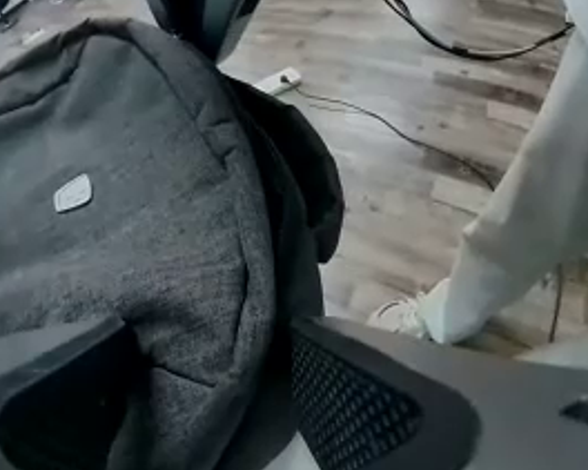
measured depth of pixel x=366, y=70 = 133.0 centimeters
Euclidean distance pixel x=366, y=70 to pixel x=439, y=112 = 36.2 centimeters
pixel x=288, y=38 distance from viewpoint = 149.9 centimeters
Euclidean distance pixel x=288, y=38 to pixel x=83, y=41 = 159.6 centimeters
depth of pixel x=83, y=41 = 15.2 centimeters
far object pixel x=500, y=277 vs pixel x=439, y=112 = pixel x=439, y=112
more remote of pixel x=54, y=5 and pixel x=377, y=168 = pixel x=54, y=5
